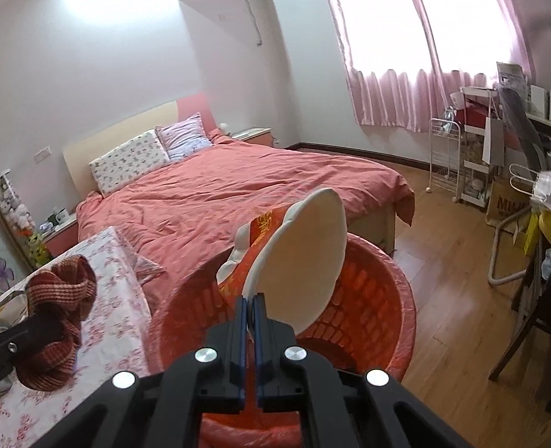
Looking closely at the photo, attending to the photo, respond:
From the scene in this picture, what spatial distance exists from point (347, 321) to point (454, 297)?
38.23 inches

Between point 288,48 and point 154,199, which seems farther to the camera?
point 288,48

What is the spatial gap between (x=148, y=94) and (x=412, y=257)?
259.8 cm

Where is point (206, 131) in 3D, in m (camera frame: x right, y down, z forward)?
(-0.675, -0.936, 2.478)

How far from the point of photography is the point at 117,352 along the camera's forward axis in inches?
8.51

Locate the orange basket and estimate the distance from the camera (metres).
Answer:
[376, 260], 0.281 metres

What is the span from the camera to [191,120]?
2.354m

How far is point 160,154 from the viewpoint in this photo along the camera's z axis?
6.979ft

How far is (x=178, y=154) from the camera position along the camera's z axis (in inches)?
86.86

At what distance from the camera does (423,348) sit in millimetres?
835

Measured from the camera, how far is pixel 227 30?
238.8 cm

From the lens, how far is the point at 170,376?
0.204 feet

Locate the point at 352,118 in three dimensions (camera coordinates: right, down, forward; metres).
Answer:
(0.831, -1.119, 2.577)

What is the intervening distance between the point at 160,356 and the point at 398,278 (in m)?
0.254

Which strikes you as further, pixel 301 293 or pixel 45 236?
pixel 45 236

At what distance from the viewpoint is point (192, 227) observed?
40.07 inches

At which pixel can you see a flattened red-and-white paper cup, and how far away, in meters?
(294,260), 0.150 meters

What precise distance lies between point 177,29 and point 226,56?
2.139 ft

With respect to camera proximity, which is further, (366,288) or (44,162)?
(44,162)
